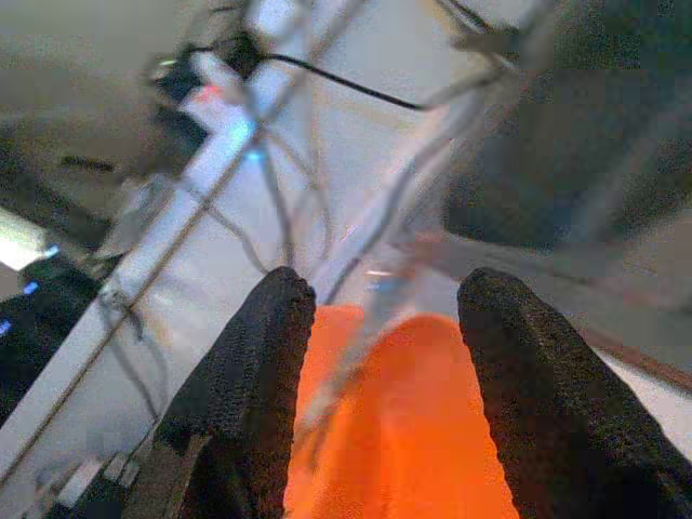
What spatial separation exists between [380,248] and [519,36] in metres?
0.333

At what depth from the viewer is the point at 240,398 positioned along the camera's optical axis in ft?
0.209

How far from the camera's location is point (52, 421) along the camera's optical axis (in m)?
0.567

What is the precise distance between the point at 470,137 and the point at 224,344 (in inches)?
19.43

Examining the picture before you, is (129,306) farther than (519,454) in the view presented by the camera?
Yes

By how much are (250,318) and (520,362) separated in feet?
0.159

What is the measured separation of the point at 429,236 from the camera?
42.1 cm

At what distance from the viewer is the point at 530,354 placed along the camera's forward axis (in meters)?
0.073

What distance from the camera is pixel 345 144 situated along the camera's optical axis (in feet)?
1.807

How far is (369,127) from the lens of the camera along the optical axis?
55.2 centimetres

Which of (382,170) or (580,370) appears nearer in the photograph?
(580,370)

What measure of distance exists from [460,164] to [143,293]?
415 millimetres

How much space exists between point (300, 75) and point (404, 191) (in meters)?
0.191

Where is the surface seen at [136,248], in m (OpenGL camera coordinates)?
(-0.255, 0.016, -0.524)

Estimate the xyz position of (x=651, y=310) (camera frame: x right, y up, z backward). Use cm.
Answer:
(10.5, -1.7, -15.2)

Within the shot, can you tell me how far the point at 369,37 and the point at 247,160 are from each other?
0.212 m

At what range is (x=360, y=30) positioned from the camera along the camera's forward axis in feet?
1.735

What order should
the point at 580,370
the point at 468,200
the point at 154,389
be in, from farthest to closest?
the point at 154,389 > the point at 468,200 > the point at 580,370

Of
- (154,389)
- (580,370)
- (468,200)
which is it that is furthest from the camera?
(154,389)

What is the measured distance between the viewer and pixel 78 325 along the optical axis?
20.93 inches

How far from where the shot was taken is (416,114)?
55.9 centimetres

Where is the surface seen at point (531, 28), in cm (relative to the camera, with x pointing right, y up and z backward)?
(23.4, 30.0, -55.8)

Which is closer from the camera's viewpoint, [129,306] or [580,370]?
[580,370]
